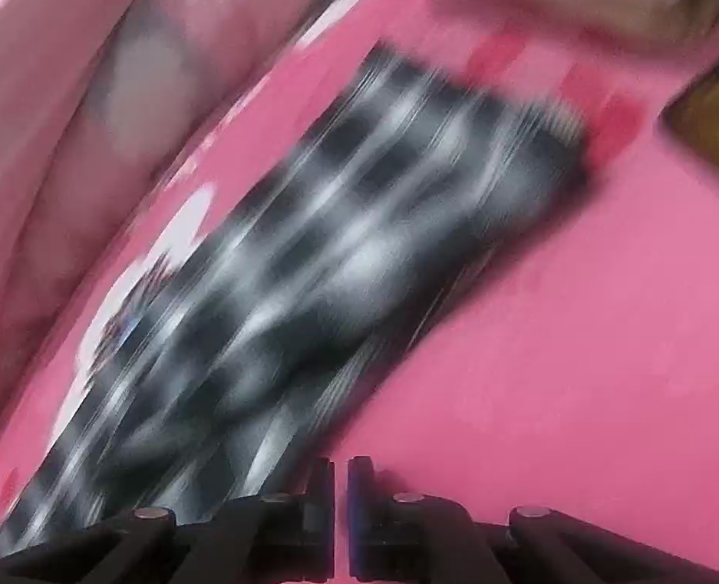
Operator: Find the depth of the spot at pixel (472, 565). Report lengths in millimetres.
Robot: 74 millimetres
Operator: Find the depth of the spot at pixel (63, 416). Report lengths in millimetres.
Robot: 452 millimetres
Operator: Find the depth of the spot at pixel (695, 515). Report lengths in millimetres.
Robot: 102 millimetres
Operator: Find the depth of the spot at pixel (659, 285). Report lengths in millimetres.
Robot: 142 millimetres
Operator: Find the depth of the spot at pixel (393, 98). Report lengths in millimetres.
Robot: 315 millimetres
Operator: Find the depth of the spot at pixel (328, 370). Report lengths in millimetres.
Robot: 205 millimetres
